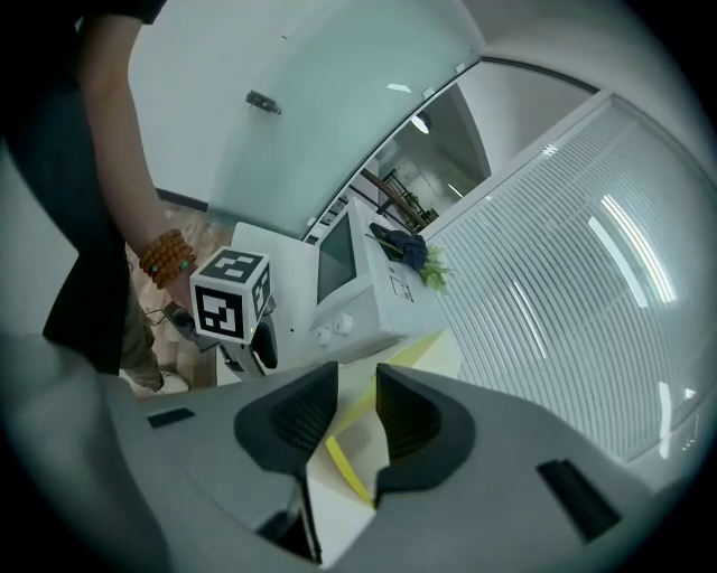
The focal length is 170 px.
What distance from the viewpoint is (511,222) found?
0.462 metres

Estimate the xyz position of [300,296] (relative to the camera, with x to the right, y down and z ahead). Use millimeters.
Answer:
(-172, 37, 481)

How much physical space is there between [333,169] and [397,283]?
3.931ft

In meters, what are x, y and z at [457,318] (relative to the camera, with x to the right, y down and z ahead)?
(0.348, 0.125, 0.547)

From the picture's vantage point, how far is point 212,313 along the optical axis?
13.3 centimetres

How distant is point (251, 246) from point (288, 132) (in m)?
0.935

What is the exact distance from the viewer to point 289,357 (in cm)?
36.1

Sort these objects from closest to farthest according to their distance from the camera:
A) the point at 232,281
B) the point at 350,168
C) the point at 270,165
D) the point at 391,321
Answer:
the point at 232,281
the point at 391,321
the point at 270,165
the point at 350,168

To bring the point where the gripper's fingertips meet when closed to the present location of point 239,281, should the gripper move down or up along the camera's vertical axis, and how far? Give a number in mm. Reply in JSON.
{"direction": "up", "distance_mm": 55}

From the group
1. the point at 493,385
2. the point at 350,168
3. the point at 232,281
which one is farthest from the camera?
the point at 350,168

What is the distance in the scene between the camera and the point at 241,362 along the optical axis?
174mm

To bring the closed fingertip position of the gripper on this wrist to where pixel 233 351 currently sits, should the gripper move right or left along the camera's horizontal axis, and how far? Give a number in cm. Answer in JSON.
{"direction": "left", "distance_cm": 14.2}

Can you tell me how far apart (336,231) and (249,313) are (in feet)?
1.341

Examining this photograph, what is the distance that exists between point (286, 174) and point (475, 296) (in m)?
1.341

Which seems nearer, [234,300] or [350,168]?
[234,300]

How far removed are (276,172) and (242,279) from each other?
1248 millimetres

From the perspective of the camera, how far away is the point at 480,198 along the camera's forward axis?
532 millimetres

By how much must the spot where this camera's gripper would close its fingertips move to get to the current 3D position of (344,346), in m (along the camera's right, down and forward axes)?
(-0.020, 0.060, 0.185)

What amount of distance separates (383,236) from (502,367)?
0.551 meters

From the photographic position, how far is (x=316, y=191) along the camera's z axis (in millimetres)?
1237

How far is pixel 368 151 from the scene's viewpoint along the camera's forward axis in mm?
1095

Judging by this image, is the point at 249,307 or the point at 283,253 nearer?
the point at 249,307

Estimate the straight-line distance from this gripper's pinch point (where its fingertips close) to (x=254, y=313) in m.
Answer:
0.114

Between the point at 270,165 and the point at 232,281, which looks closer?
the point at 232,281

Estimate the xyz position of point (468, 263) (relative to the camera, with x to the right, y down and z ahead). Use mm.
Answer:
(398, -72, 553)

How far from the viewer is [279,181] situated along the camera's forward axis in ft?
3.474

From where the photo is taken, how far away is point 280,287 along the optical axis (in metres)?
0.450
